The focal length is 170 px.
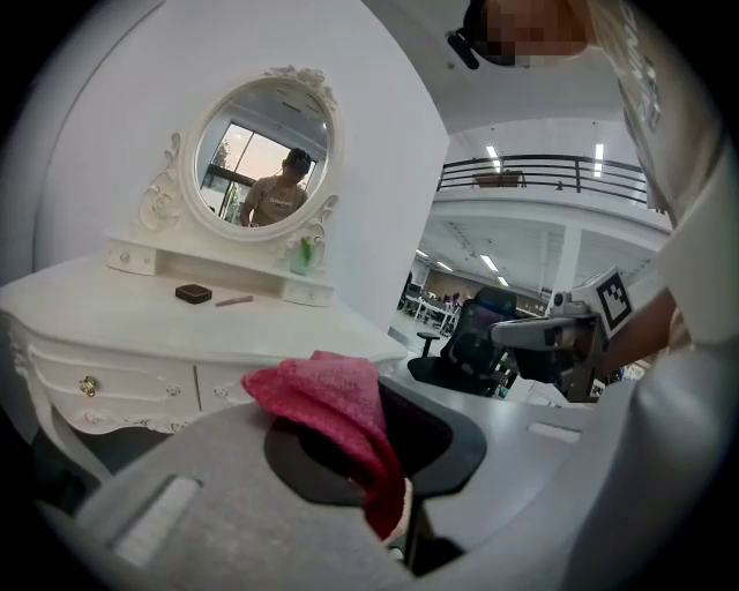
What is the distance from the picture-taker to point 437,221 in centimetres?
353.7

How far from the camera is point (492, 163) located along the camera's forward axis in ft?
8.116

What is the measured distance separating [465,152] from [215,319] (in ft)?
20.694

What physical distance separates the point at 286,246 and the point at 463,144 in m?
5.896

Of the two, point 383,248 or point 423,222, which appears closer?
point 383,248

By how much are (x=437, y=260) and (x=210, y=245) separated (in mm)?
5788

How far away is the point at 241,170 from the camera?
451 millimetres

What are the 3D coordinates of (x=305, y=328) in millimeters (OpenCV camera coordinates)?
(-158, 95, 414)

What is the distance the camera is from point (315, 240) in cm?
65.2

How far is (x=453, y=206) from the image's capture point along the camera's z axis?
2.912 metres

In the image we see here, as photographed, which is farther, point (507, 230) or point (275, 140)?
point (507, 230)

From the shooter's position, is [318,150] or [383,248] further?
[383,248]

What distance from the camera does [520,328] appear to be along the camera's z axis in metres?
0.157

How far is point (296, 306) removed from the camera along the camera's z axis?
53.0 centimetres

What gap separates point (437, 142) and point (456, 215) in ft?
7.458

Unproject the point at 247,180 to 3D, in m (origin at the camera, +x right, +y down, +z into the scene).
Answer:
(-0.425, -0.386, 0.476)

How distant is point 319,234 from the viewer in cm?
65.3
